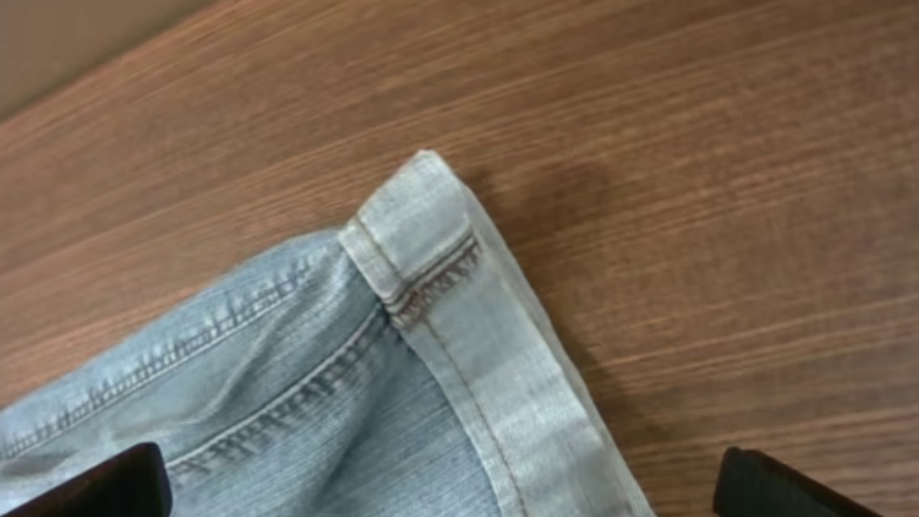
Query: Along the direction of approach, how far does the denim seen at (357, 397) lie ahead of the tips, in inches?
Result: 3.4 inches
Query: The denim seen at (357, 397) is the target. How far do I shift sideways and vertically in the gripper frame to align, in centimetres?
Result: 3.4 centimetres left and 5.0 centimetres down
